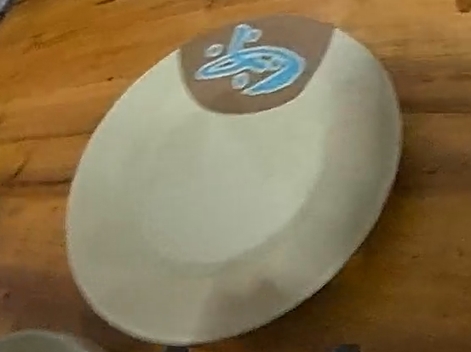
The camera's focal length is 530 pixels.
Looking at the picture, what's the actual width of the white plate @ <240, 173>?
Probably around 14.9 centimetres.

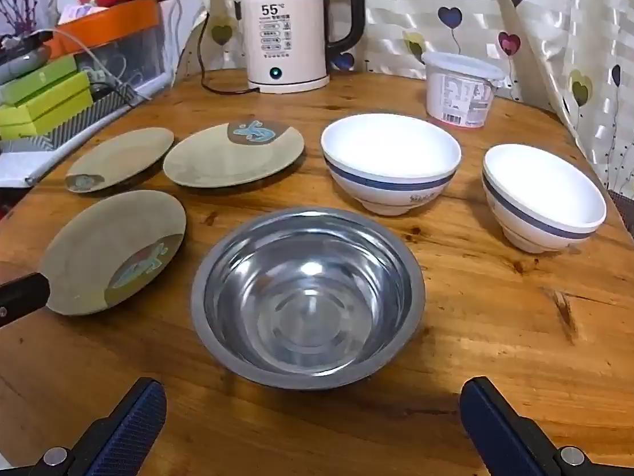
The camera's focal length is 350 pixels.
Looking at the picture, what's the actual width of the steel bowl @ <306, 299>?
Probably around 12.8 centimetres.

